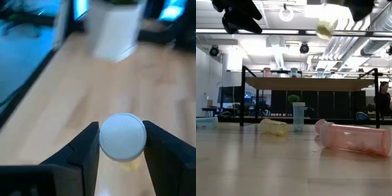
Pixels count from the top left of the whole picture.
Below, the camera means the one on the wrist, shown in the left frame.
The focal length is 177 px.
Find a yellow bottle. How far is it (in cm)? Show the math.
Position in the image: (123, 137)
Opposite edges: (102, 123), (143, 151)
Size in pixels = √((143 - 102)² + (151 - 123)²) = 50 px
Actual size ≈ 2.7 cm
Distance = focal length × actual size / size in pixels = 177 × 2.7 / 50 = 9.6 cm
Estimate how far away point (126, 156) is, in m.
0.09
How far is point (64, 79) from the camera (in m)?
0.40
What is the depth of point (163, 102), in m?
0.37
